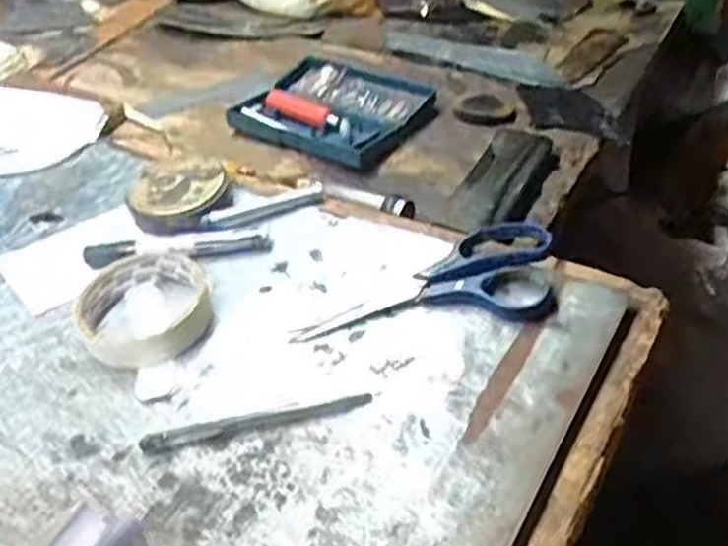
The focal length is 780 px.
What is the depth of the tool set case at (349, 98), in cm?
73.8
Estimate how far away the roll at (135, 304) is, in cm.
51.4
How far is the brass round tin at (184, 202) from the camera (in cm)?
59.4
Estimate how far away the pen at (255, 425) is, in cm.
44.8
